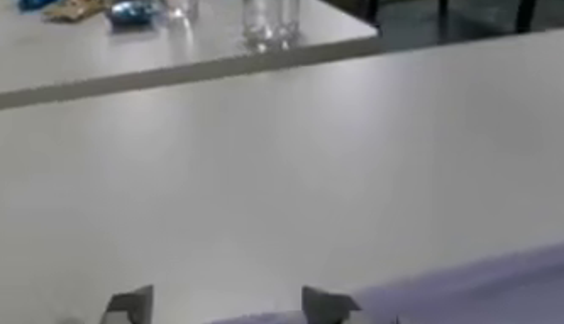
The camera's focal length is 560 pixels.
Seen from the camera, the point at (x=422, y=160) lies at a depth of 435 mm.
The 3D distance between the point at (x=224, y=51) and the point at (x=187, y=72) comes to 56 mm.
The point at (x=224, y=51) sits 646 mm from the camera.
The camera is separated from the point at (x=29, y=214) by 364 mm.
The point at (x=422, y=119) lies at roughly 493 mm from the camera.
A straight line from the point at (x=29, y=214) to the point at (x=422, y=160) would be 287 mm long.
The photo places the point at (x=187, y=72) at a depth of 616 mm.
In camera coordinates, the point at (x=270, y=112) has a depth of 506 mm.
